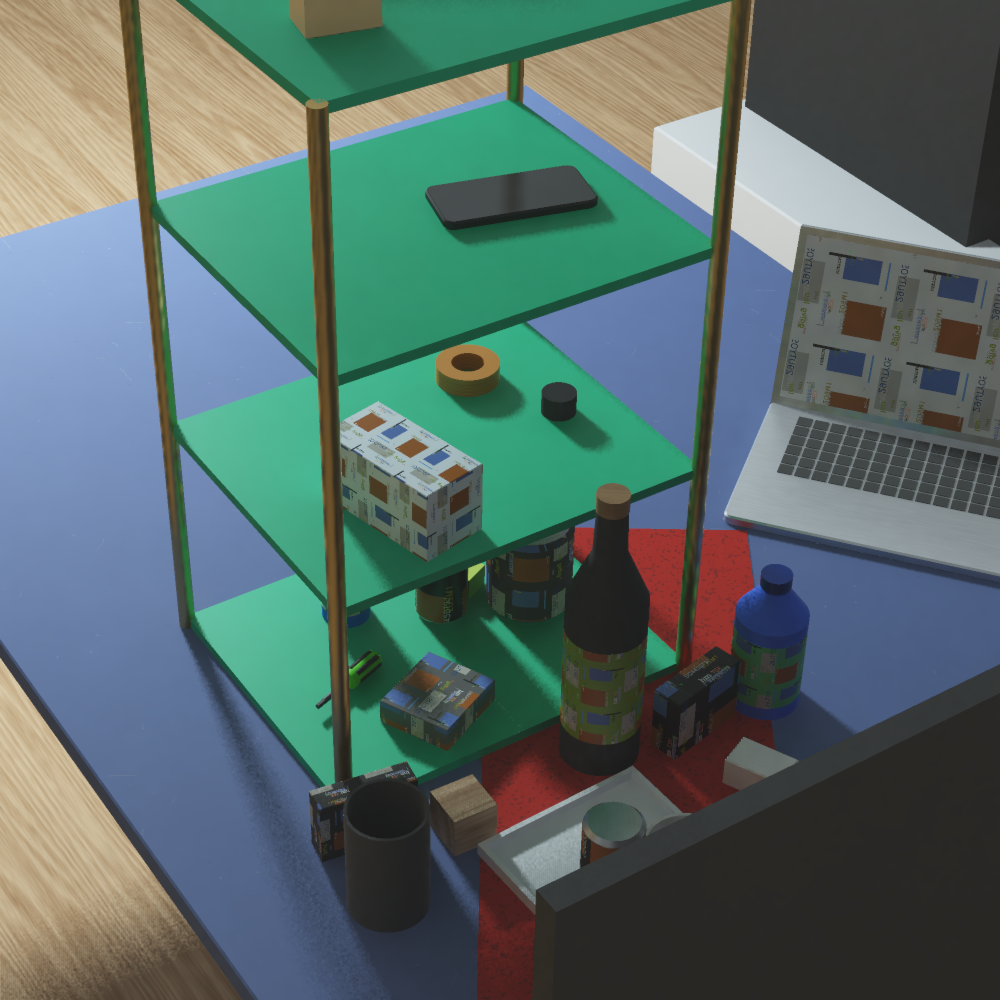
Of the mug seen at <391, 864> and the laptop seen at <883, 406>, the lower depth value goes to the mug.
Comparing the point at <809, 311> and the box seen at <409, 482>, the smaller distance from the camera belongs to the box seen at <409, 482>.
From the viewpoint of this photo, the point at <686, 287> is 2.72 metres away.
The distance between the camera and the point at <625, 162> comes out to 2.97 metres.
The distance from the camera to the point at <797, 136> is 3.91 metres.
